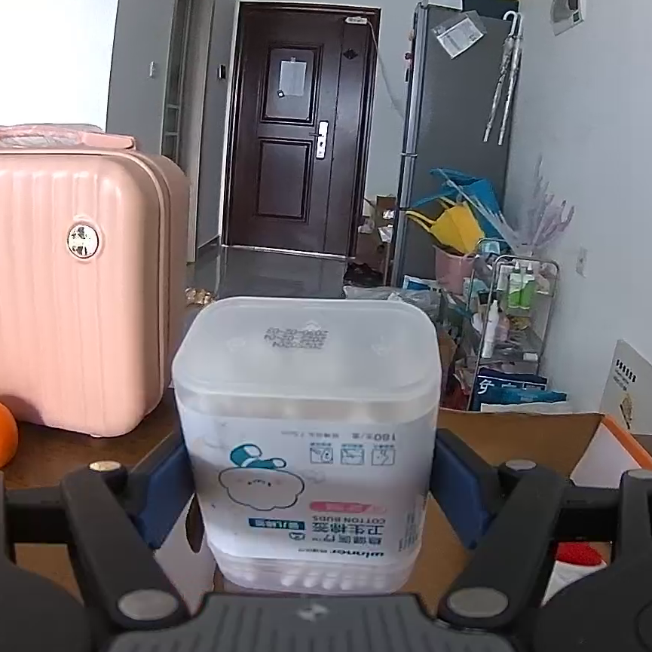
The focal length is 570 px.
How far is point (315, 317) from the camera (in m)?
0.14
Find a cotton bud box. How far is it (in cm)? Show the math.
Location: (307, 441)
Endpoints: (185, 441), (433, 451)
Size in the image = √((433 - 185)² + (451 - 441)²) = 248 px
True size ≈ 5.7 cm
Distance from the camera = focal length · true size / size in the image = 570 · 5.7 / 248 = 13.1 cm
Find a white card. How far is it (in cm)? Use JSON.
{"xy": [644, 395], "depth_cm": 118.9}
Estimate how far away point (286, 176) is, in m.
4.70
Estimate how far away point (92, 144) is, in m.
0.45
